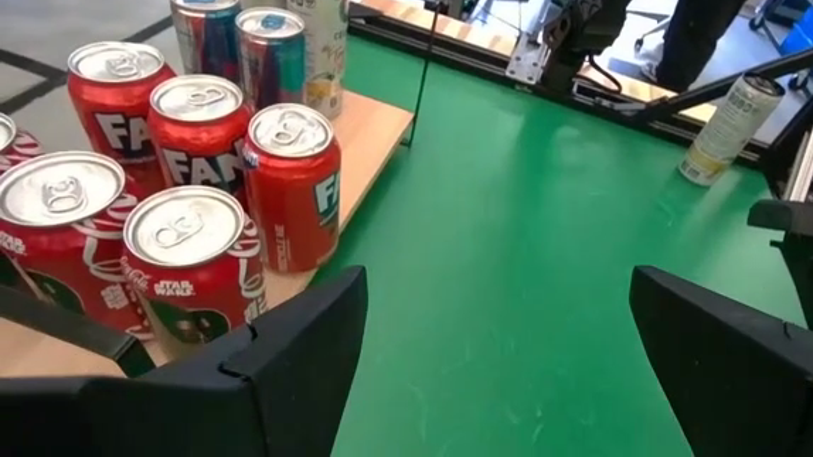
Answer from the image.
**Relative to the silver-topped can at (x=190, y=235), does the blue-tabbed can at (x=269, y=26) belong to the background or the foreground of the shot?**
the background

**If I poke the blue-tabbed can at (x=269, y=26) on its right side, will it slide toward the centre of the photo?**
no

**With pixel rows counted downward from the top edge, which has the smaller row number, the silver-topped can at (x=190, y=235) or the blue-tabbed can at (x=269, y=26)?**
the blue-tabbed can

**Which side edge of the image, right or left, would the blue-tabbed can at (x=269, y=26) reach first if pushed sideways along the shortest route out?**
left

